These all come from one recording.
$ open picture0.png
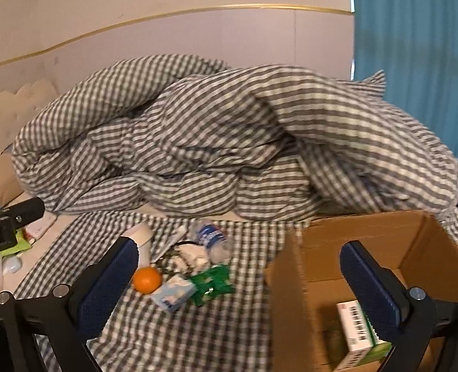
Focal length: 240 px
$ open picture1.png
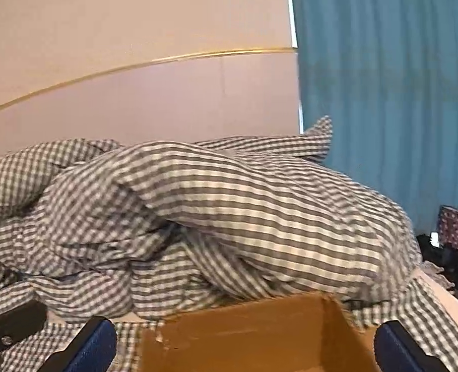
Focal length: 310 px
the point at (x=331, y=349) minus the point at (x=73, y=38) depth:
-0.88 metres
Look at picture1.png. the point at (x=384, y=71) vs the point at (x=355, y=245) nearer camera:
the point at (x=355, y=245)
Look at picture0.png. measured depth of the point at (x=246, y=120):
0.45 metres
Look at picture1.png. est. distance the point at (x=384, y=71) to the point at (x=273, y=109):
0.62 metres
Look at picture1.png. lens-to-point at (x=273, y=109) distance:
1.36 metres
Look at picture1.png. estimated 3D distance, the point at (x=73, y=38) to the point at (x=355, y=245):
1.47 metres
